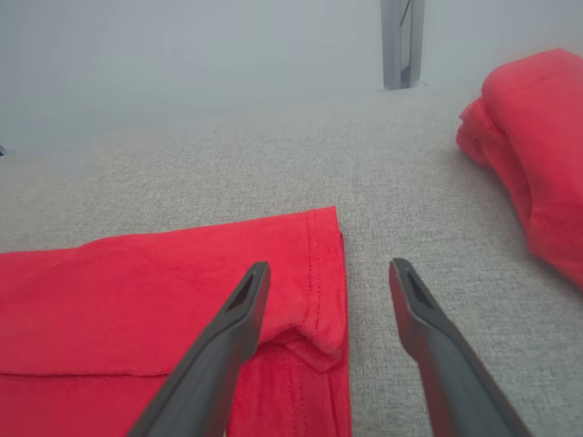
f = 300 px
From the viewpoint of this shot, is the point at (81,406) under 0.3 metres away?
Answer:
yep
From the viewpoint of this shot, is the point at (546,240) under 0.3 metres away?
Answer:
yep
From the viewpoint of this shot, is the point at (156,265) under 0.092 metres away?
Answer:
nope
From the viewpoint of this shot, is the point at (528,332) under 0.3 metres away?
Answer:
yep
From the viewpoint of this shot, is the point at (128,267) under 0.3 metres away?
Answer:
yep
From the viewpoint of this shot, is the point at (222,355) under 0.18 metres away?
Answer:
yep
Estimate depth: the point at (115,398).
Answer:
The depth is 0.134 metres.
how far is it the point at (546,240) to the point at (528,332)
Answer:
~0.045 metres
